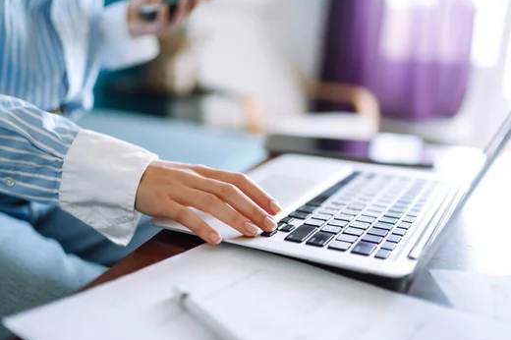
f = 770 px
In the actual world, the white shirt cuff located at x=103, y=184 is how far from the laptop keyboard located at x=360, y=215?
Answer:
My estimate is 28.3 cm.
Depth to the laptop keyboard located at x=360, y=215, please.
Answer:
It's about 85.3 cm away.
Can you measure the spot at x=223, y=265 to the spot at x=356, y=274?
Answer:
They're about 12.9 cm apart.
